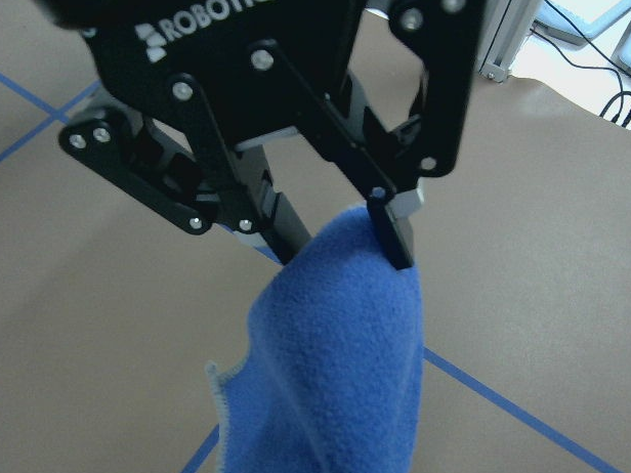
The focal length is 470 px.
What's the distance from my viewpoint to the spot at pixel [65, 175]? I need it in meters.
Roughly 0.54 m from the viewpoint.
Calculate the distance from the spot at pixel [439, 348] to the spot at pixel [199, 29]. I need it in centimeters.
approx 40 cm
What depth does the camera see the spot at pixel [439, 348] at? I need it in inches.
Around 18 in.
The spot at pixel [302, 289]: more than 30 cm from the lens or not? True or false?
False.
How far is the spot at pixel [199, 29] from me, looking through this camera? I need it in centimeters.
It's roughly 12 cm from the lens.
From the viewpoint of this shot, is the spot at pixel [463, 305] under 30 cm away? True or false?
False.
